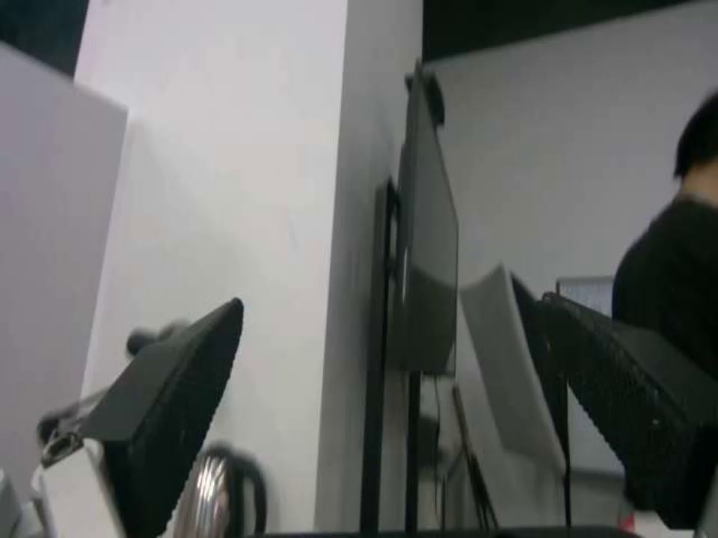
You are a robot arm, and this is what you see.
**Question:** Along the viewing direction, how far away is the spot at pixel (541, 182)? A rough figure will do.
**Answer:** 290 cm

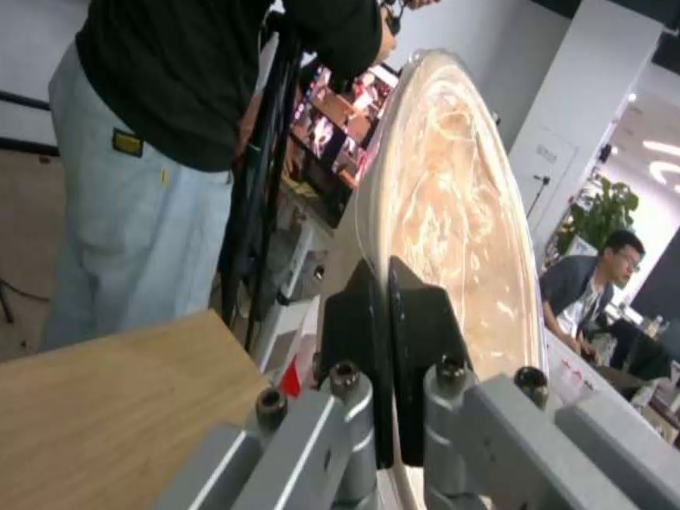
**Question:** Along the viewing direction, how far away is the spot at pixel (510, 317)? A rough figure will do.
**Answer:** 21 cm

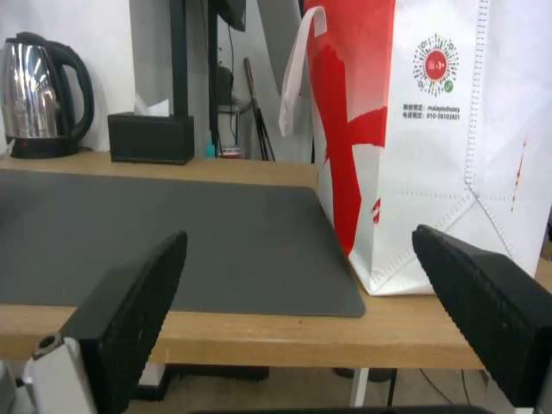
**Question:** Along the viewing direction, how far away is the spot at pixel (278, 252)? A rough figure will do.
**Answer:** 39 cm

